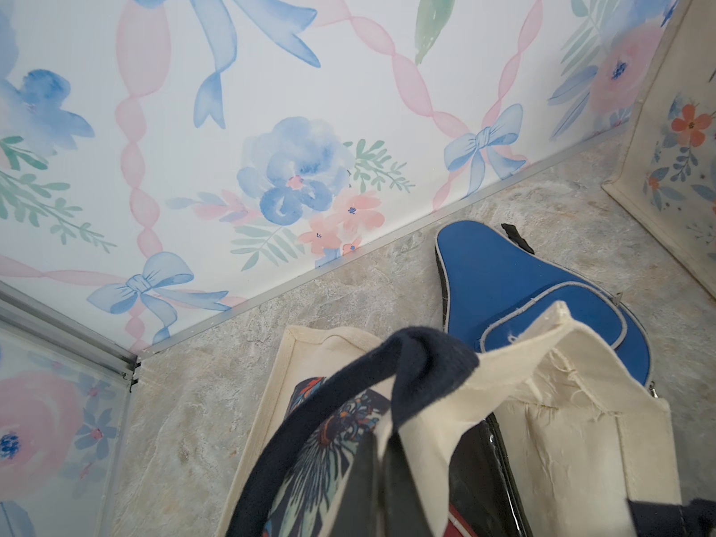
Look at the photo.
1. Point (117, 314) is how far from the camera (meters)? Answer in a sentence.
Seen from the camera, point (117, 314) lies at a depth of 0.485 m.
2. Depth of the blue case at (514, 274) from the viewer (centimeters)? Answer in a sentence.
The blue case at (514, 274) lies at roughly 35.5 cm from the camera.
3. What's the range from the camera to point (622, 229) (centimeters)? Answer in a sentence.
Point (622, 229) has a depth from the camera of 38.5 cm.
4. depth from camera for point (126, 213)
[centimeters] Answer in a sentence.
Measured from the camera, point (126, 213) is 39.8 cm away.
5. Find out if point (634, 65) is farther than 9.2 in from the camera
Yes
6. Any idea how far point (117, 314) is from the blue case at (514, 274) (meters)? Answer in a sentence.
The estimated distance from the blue case at (514, 274) to point (117, 314) is 0.574 m.
